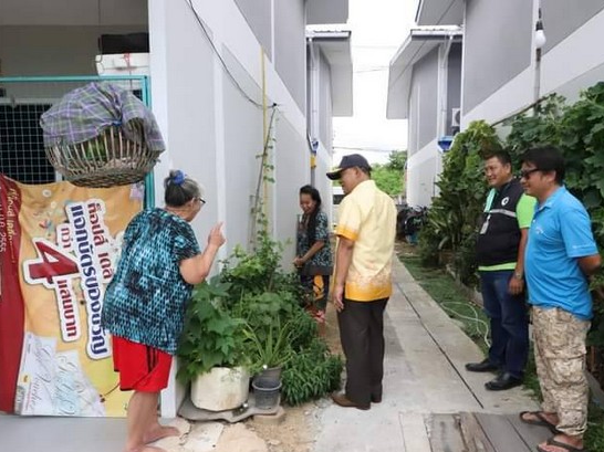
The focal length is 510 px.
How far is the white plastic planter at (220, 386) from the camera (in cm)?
327.9
